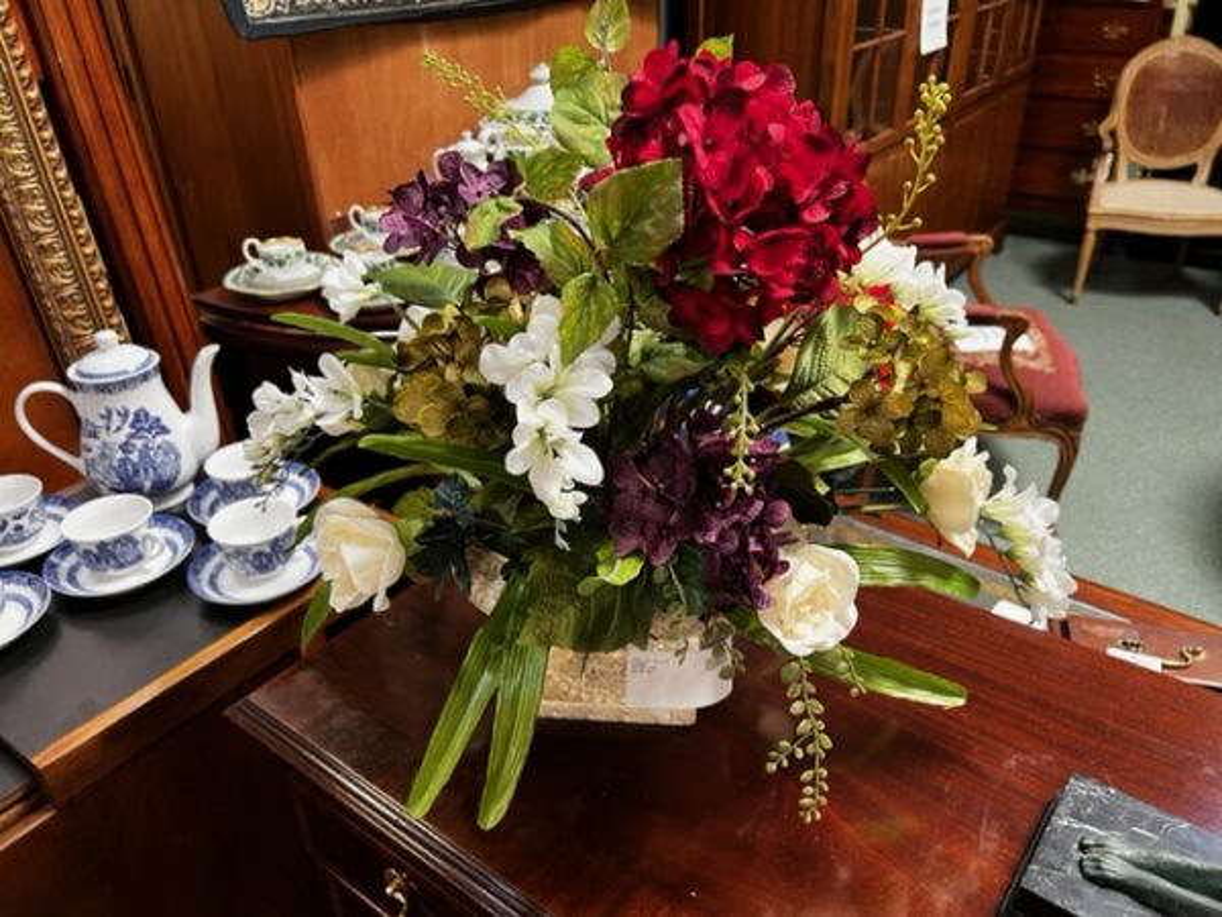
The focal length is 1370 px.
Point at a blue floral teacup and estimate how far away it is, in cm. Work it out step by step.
Location: (113, 532)
Edges: (60, 528), (159, 541)
Span in the image = sqrt((159 - 60)**2 + (541 - 528)**2) = 100 px
Actual span ~ 10.0 cm
Distance from the camera = focal length * actual span / span in the image = 1370 * 10.0 / 100 = 137.0 cm
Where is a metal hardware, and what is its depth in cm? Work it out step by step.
Location: (1168, 663)
Edges: (1117, 642), (1204, 657)
Span in the image = sqrt((1204 - 1117)**2 + (657 - 642)**2) = 88 px
Actual span ~ 9.2 cm
Distance from the camera = focal length * actual span / span in the image = 1370 * 9.2 / 88 = 143.2 cm
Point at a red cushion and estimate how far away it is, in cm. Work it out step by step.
Location: (1033, 371)
Edges: (968, 314), (1084, 420)
Span in the image = sqrt((1084 - 968)**2 + (420 - 314)**2) = 157 px
Actual span ~ 25.4 cm
Distance from the camera = focal length * actual span / span in the image = 1370 * 25.4 / 157 = 221.6 cm
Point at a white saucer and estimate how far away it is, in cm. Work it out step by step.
Location: (125, 581)
Edges: (49, 585), (194, 541)
Span in the image = sqrt((194 - 49)**2 + (585 - 541)**2) = 152 px
Actual span ~ 15.2 cm
Distance from the camera = focal length * actual span / span in the image = 1370 * 15.2 / 152 = 137.0 cm
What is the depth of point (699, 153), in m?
0.875
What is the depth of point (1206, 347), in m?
3.095
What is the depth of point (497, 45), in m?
2.095
